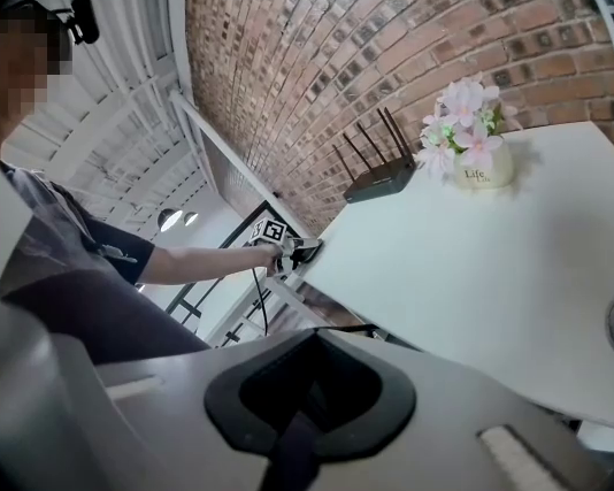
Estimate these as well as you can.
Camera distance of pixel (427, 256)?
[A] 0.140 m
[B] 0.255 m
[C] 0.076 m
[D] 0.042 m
B
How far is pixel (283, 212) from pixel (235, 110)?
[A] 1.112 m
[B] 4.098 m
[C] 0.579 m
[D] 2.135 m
A
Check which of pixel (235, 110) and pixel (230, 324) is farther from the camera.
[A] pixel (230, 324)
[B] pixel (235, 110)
B
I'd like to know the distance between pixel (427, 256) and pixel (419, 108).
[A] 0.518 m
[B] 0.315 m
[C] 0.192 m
A
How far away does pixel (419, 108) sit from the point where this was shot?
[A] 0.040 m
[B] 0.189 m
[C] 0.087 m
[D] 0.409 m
D
